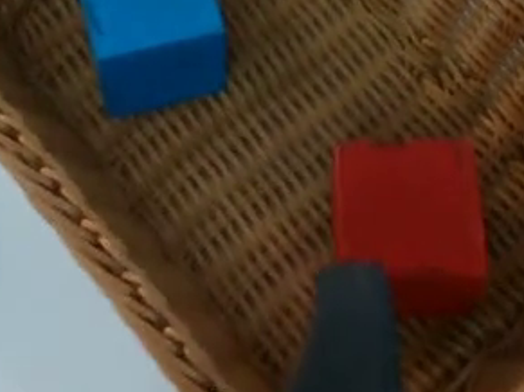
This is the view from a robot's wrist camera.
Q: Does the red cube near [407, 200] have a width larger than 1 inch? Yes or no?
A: yes
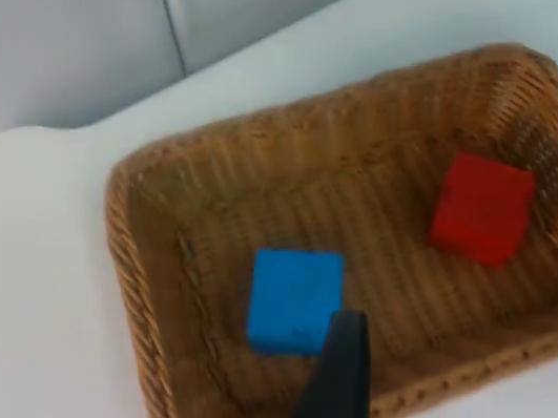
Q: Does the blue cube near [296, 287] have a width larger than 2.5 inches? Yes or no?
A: no
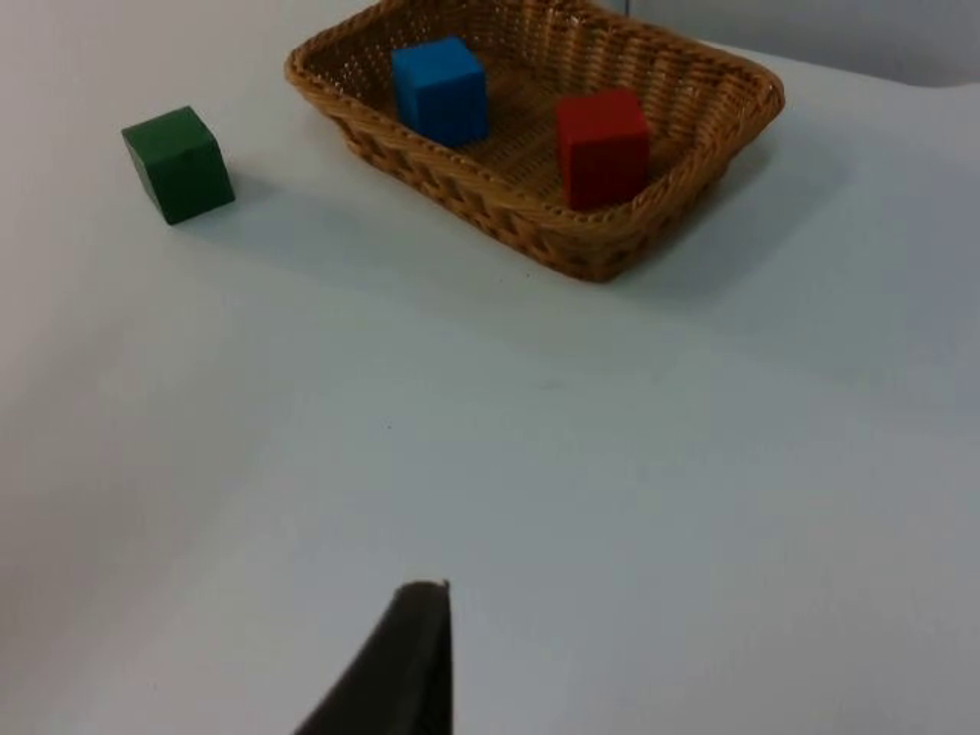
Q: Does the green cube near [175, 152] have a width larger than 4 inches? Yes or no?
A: no
